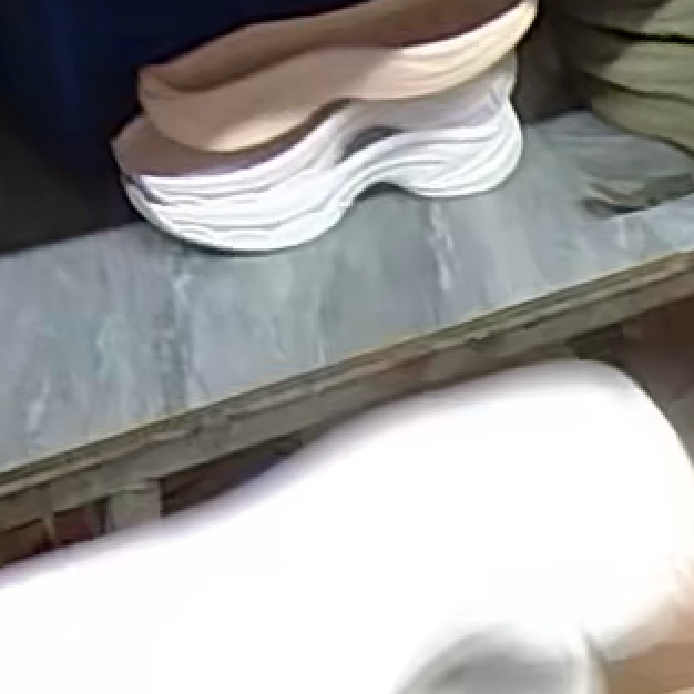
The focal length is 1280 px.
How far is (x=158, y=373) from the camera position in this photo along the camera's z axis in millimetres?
751

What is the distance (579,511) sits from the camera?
0.400 meters

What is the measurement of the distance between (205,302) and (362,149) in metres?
0.154

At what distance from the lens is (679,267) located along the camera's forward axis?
2.842 ft

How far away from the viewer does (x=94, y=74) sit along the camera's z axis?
0.850 metres

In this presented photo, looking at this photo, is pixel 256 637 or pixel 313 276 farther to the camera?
pixel 313 276

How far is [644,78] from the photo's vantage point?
37.43 inches

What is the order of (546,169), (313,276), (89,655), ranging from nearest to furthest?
(89,655) → (313,276) → (546,169)

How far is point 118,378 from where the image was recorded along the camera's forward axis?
74.9 cm

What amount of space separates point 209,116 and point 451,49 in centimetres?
15.5

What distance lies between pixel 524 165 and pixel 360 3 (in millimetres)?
167

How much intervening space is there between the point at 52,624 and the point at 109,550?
0.101 ft

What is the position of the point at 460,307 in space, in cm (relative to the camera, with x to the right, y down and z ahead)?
(7.3, -2.5, 82.6)

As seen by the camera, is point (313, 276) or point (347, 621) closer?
point (347, 621)

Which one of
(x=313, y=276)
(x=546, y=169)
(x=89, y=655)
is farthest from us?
(x=546, y=169)

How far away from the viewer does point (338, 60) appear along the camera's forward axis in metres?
0.823

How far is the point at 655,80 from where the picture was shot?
943mm

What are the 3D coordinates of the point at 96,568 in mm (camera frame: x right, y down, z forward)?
(-77, 69, 397)

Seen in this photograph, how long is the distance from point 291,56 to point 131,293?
180 millimetres

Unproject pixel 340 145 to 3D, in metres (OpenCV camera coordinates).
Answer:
(-0.003, -0.130, 0.856)

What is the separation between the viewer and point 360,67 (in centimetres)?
82.1

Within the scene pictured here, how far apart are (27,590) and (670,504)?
0.664ft
